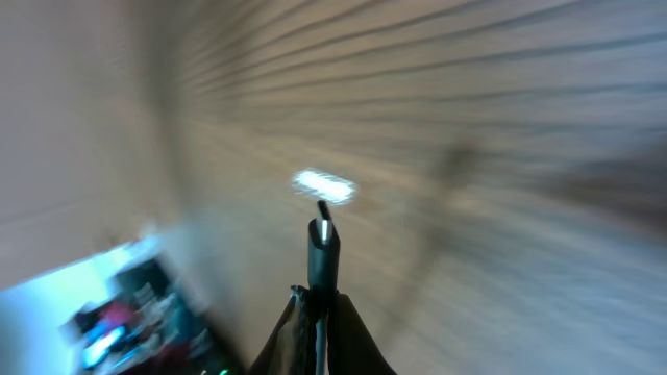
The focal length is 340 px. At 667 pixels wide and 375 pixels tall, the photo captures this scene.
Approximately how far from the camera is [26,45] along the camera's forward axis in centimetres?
64.9

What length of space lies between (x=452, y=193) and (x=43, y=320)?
3739 mm

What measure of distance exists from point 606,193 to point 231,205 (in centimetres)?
25.0

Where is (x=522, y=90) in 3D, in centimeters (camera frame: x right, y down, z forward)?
(4.8, -2.4, 8.3)

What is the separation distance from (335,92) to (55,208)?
886 mm

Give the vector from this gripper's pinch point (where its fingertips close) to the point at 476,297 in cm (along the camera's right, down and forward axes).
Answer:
(5.1, 0.3, 2.1)

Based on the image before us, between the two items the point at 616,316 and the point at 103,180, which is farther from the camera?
the point at 103,180

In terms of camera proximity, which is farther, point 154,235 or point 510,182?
point 154,235

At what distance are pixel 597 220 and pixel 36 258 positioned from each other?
100.2 centimetres

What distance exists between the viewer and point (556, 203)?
0.09 m

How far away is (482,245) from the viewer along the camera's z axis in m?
0.11

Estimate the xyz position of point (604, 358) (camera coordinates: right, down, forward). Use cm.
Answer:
(7.3, 4.6, 9.0)

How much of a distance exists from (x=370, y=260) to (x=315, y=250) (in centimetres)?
7.2

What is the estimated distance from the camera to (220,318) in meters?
0.49

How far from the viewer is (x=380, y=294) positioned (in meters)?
0.16

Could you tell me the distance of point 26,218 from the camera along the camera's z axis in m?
0.73

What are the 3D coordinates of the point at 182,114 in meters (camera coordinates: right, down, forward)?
(-0.132, -0.064, 0.301)

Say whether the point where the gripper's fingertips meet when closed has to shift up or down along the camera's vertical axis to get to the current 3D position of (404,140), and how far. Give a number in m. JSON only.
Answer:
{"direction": "up", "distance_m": 0.051}

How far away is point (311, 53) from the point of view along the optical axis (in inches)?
5.49

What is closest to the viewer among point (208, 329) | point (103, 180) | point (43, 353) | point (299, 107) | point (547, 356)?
point (547, 356)

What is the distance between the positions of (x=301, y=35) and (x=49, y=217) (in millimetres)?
884

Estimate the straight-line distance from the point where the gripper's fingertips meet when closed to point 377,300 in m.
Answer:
0.07

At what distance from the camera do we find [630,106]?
6.9cm

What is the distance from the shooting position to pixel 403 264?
139 millimetres

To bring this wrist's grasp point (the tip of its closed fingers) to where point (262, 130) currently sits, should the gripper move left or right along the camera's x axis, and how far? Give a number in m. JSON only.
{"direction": "left", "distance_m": 0.039}

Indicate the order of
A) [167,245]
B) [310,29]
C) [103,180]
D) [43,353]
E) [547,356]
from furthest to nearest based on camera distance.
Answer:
[43,353], [103,180], [167,245], [310,29], [547,356]

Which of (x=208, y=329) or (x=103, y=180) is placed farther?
(x=103, y=180)
